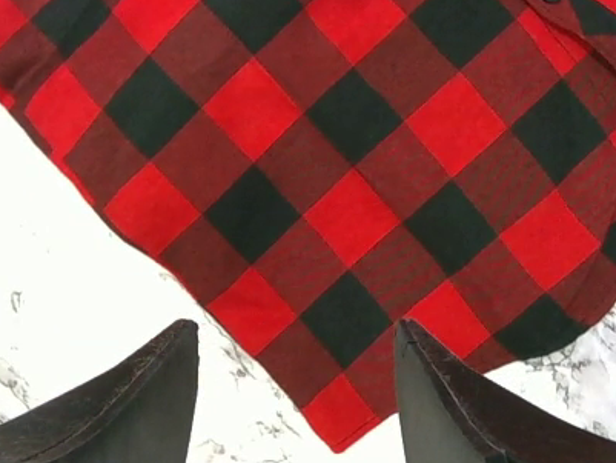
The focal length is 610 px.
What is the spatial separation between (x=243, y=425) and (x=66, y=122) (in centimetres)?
19.3

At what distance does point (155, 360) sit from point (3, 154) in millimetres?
288

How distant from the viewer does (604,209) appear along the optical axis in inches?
12.50

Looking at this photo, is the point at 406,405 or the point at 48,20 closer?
the point at 406,405

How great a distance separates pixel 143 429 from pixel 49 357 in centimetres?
28.0

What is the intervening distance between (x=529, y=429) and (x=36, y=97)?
0.330m

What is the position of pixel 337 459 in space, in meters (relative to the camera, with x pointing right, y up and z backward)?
(0.016, -0.128, -0.335)

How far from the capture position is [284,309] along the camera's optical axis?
13.07 inches

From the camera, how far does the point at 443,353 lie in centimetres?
11.5

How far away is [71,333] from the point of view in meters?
0.348

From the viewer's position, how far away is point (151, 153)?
0.318 metres

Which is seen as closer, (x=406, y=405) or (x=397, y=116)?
(x=406, y=405)

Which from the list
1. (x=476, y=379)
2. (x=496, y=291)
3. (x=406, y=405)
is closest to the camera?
(x=476, y=379)

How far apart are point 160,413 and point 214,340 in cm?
23.3

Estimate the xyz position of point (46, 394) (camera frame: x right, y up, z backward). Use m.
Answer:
(-0.152, -0.095, -0.350)

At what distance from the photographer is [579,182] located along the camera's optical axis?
0.319m

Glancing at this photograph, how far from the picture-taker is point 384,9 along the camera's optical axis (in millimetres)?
325

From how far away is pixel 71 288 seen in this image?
348 mm

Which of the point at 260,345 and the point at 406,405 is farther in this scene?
the point at 260,345

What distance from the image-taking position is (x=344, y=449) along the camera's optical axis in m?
0.332

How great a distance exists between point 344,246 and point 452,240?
0.058m

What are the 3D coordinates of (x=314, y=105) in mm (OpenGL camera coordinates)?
(3, 67, -325)

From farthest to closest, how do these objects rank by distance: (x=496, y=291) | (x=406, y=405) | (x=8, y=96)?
(x=8, y=96) → (x=496, y=291) → (x=406, y=405)
